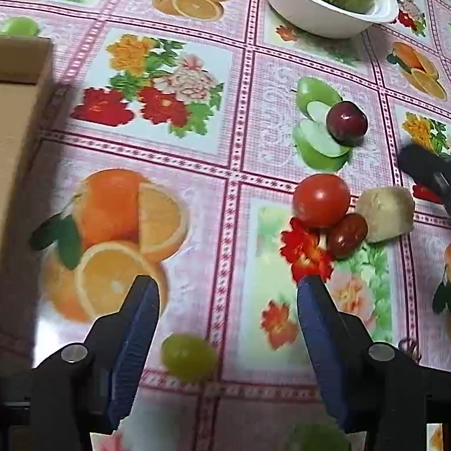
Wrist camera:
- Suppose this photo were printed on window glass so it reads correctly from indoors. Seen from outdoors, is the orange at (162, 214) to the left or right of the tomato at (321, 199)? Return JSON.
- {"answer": "right"}
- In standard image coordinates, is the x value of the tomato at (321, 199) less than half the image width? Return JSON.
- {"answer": "no"}
